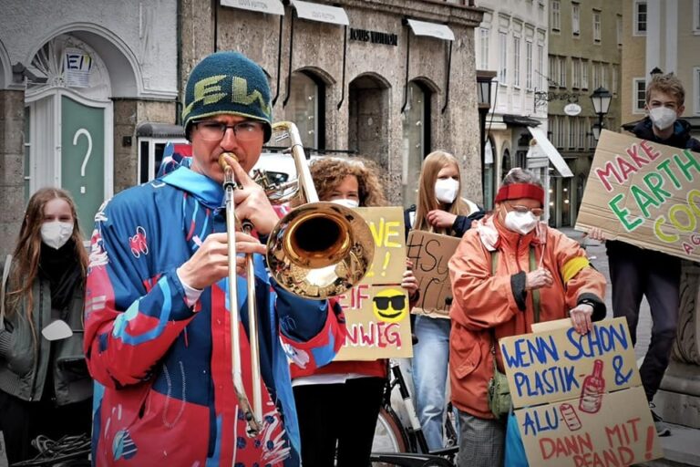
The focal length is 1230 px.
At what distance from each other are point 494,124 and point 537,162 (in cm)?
225

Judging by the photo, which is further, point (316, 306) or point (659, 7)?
point (659, 7)

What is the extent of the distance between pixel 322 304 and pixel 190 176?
46cm

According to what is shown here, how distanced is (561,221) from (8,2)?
44022 millimetres

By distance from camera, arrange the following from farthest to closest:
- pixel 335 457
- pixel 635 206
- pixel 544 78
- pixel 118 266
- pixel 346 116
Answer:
1. pixel 544 78
2. pixel 346 116
3. pixel 635 206
4. pixel 335 457
5. pixel 118 266

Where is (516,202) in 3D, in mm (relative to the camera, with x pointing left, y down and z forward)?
(-763, -144, 5633)

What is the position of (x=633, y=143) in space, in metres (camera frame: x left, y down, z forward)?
(-1.66, -0.52, 7.18)

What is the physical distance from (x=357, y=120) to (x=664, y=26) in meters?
18.4

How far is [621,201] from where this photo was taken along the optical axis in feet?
23.5

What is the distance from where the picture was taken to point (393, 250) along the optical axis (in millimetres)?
6227

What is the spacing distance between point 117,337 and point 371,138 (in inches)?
970

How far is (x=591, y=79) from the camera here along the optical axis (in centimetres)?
6519

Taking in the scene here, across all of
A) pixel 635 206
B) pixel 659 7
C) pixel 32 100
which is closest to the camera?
pixel 635 206

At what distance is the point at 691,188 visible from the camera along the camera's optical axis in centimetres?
712

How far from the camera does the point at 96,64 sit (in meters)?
19.3

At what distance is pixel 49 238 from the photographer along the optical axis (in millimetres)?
5895

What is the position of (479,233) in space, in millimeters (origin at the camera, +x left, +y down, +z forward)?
(-599, 2, 5668)

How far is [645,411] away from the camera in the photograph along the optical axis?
5.52 meters

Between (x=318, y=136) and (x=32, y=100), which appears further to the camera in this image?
(x=318, y=136)

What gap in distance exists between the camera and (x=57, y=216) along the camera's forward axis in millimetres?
5941

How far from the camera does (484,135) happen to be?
30172 mm

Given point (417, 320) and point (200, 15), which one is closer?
point (417, 320)

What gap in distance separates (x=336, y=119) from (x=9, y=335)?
19.6 meters
